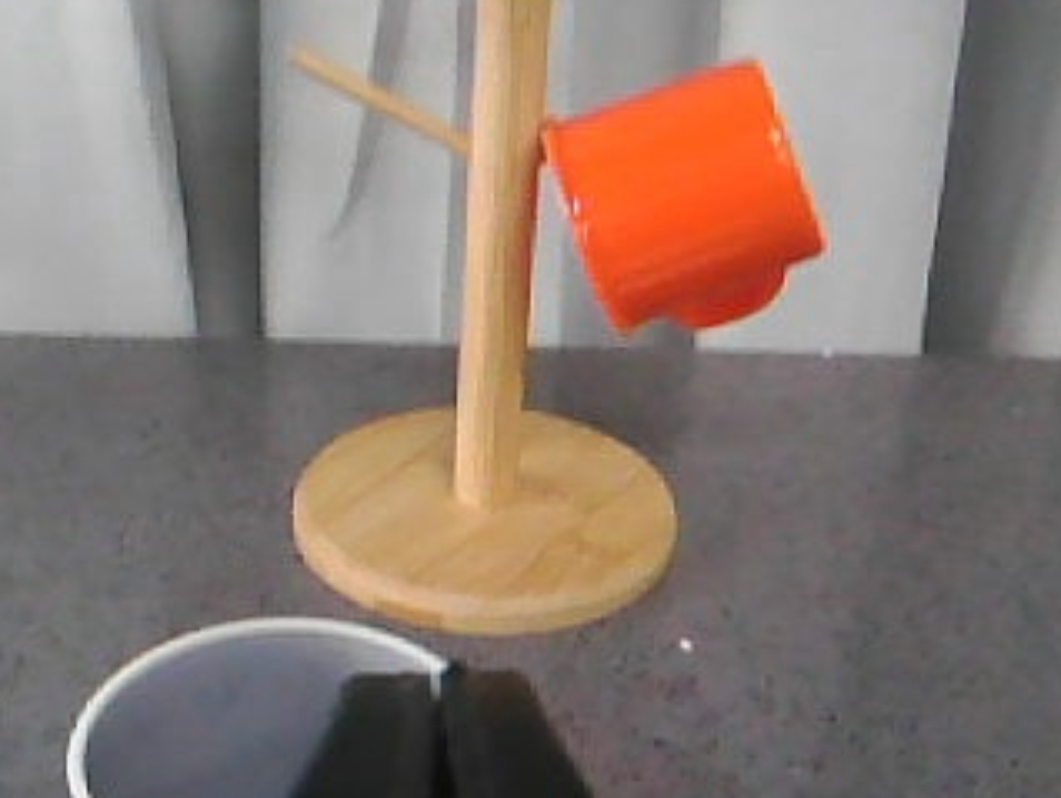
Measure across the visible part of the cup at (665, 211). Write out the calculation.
Actual size ≈ 6.7 cm
Edges: (579, 243), (799, 163)
Apparent size = √((799 − 579)² + (243 − 163)²) = 234 px
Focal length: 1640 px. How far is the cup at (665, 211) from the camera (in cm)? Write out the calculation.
Distance = focal length × actual size ÷ apparent size = 1640 × 6.7 ÷ 234 = 47.0 cm
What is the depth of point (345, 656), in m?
0.351
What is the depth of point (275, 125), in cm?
65.6
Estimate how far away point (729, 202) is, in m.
0.476
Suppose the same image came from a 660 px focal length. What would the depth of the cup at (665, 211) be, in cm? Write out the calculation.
Distance = focal length × actual size ÷ apparent size = 660 × 6.7 ÷ 234 = 18.9 cm
